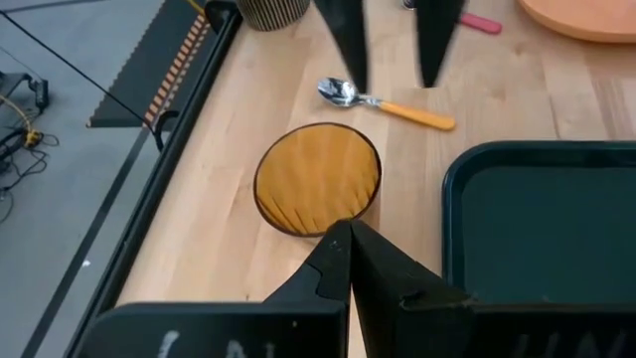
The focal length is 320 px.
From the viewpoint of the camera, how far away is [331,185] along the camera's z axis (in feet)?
0.821

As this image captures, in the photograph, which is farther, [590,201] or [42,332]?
[42,332]

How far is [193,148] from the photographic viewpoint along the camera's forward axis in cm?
48.1

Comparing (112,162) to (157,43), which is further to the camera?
(157,43)

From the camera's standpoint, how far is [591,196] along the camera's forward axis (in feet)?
1.035

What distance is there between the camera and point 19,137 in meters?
2.135

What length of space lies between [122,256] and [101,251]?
142.7 centimetres

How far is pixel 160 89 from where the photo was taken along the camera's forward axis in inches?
76.84

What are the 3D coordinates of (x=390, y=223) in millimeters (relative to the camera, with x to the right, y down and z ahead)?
(76, 45, 355)

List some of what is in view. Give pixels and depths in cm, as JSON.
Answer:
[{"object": "cup", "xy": [318, 179], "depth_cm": 25.0}]

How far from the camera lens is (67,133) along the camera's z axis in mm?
2066

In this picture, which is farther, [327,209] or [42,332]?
[42,332]

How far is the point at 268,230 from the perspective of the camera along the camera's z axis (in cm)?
38.6

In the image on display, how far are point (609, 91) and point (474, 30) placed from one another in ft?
0.613

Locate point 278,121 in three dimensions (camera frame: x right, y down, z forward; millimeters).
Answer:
(-61, -87, 468)

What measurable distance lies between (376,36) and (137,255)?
469 millimetres

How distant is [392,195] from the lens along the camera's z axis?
1.214 ft

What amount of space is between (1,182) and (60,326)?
3.903ft
